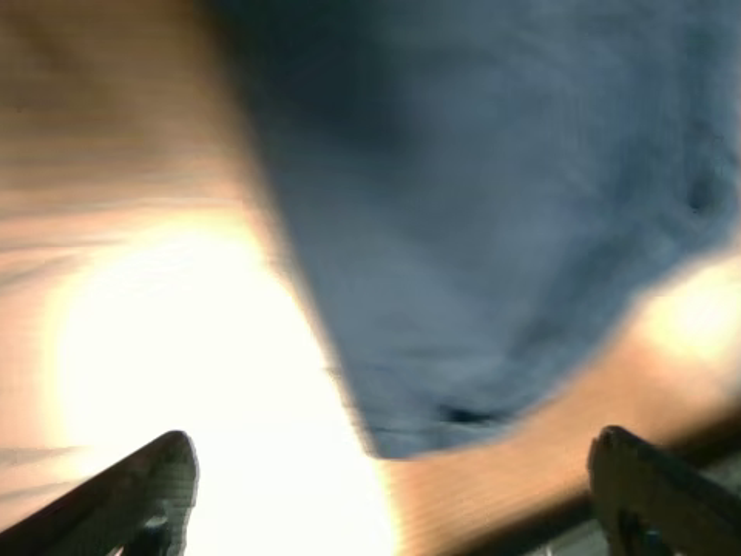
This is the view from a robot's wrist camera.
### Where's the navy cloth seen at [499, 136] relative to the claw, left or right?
Right.

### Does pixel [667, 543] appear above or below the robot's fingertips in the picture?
Below.

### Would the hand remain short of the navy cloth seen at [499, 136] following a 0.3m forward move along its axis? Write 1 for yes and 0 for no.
0

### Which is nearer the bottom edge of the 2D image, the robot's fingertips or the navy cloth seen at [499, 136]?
The robot's fingertips.

